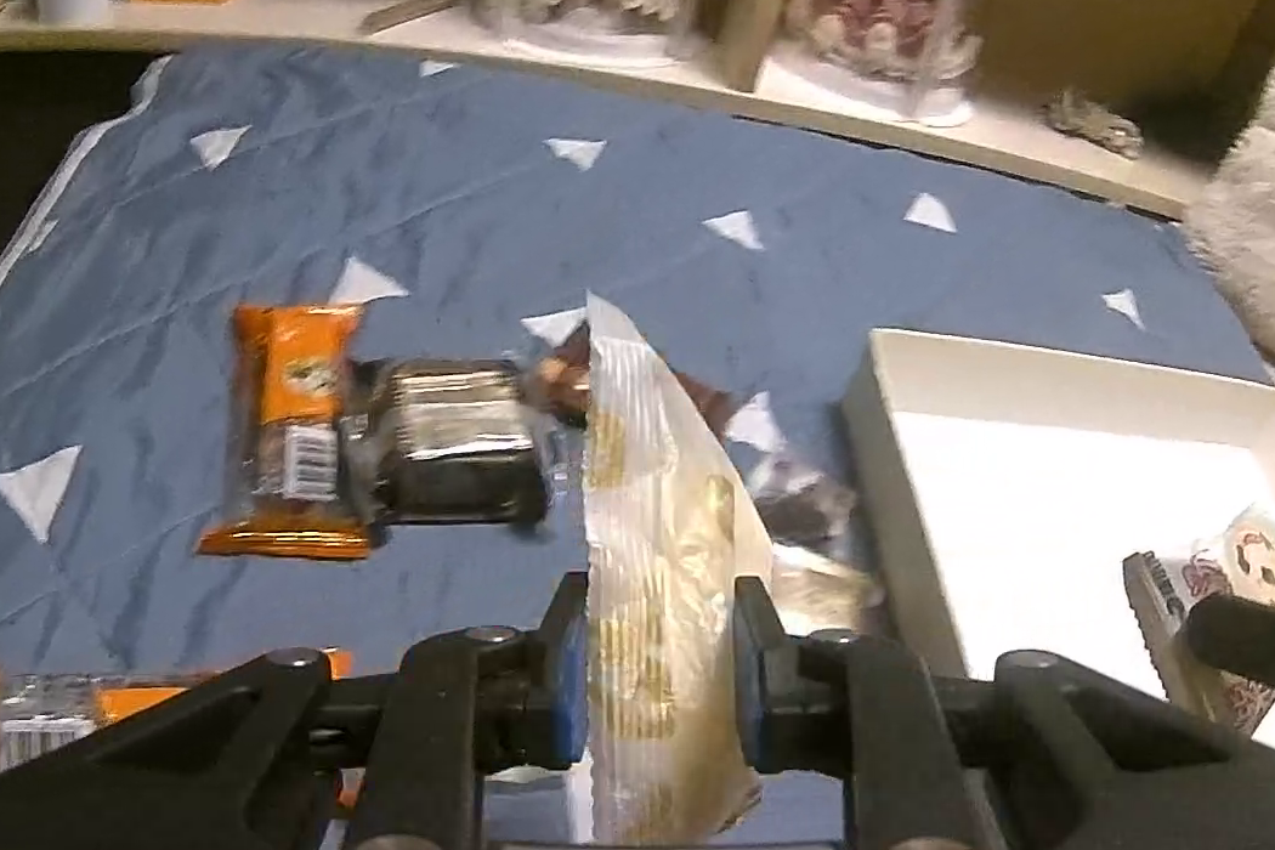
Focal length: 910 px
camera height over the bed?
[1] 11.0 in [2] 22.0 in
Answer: [1]
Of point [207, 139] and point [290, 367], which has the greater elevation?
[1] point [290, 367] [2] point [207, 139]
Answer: [1]
